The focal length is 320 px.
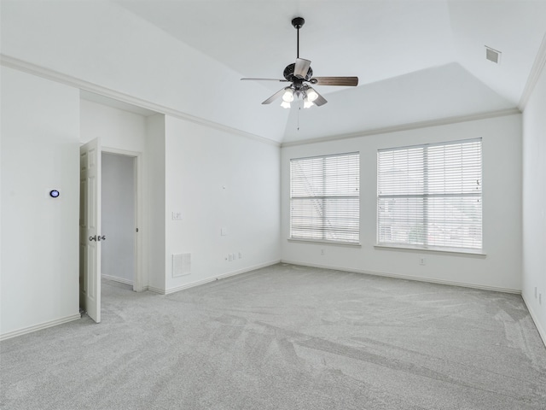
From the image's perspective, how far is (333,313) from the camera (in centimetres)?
380

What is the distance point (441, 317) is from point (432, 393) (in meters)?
1.73

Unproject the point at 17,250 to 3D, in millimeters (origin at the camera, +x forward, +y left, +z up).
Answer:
(3156, 2560, -457)

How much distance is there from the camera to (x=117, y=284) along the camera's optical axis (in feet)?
17.2

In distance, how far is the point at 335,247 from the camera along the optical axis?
6.34 m

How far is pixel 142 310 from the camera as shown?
3.91m

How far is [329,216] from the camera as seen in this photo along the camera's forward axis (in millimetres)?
6535

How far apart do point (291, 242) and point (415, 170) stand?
2.89 meters

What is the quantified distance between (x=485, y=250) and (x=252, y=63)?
447cm

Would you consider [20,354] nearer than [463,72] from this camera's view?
Yes

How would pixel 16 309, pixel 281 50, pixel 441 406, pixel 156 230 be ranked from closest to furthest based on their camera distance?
pixel 441 406 < pixel 16 309 < pixel 281 50 < pixel 156 230

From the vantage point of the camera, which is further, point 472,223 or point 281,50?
point 472,223

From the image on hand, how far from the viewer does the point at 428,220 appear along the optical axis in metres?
5.43

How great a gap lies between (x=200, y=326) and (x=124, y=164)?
3308 millimetres

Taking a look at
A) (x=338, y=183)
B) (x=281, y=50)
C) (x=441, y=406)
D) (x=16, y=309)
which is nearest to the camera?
(x=441, y=406)

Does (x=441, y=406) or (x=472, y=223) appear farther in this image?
(x=472, y=223)

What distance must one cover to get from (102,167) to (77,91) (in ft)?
7.45

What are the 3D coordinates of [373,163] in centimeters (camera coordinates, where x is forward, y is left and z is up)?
(592, -188, 78)

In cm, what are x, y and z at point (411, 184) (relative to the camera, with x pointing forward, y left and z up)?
(560, -246, 37)

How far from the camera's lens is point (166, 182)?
15.3 ft

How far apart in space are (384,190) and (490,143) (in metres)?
1.76

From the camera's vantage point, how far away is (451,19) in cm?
312

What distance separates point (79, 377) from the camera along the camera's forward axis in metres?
2.39
